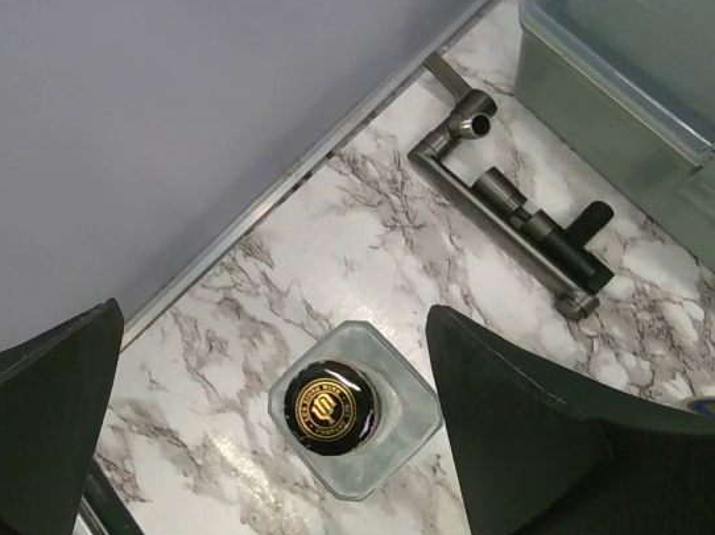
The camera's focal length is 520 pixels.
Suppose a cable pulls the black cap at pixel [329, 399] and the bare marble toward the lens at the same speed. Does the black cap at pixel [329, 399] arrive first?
Yes.
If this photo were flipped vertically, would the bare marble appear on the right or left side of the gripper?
Right.
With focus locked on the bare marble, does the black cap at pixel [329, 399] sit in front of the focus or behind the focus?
In front of the focus.
